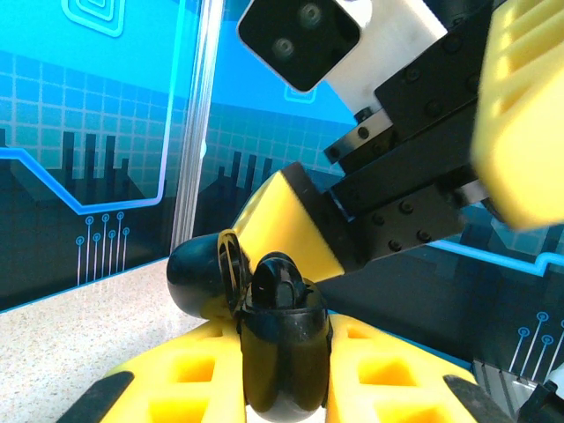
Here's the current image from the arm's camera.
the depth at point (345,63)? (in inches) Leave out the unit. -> 5.9
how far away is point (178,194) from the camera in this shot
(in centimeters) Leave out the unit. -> 89.1
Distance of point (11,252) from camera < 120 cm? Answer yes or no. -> yes
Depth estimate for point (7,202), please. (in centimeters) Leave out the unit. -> 54.2
